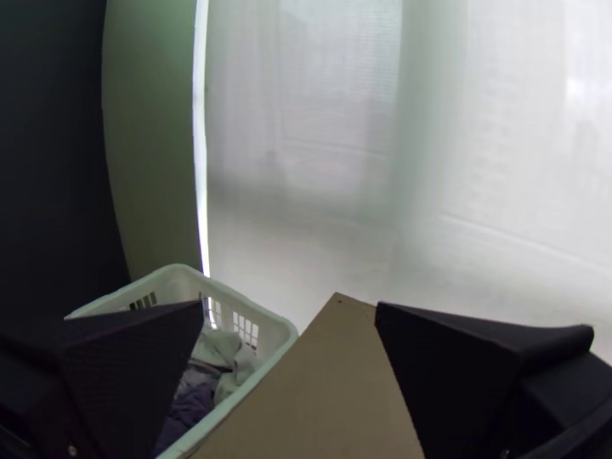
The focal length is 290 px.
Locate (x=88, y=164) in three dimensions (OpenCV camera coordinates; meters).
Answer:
(-0.828, -0.257, 0.880)

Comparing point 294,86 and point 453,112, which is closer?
point 453,112

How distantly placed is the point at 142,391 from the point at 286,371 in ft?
1.403

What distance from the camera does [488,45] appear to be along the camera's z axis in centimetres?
36.1

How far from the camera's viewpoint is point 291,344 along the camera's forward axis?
0.498 m

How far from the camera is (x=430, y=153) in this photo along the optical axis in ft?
1.610

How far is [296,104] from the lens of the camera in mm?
571

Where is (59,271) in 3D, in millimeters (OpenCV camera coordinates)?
(-969, 162, 843)

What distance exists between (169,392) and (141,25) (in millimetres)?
1014

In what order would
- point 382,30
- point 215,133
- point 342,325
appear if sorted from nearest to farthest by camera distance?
point 382,30 → point 342,325 → point 215,133

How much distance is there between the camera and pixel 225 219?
778mm

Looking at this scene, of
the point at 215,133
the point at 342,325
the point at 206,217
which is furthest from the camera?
the point at 206,217

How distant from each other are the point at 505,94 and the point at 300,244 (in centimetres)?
54.9

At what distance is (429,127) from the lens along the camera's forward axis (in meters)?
0.474

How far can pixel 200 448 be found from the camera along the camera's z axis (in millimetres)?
295

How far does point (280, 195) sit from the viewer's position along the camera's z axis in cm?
66.8

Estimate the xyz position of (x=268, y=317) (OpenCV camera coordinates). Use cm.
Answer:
(-7.6, 17.9, 57.5)

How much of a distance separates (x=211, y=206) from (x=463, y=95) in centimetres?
67.6

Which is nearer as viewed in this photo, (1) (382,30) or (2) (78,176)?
(1) (382,30)

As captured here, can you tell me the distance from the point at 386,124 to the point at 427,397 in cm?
51.3

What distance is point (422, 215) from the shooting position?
540 mm

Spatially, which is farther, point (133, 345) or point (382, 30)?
point (382, 30)

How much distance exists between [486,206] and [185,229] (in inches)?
31.82
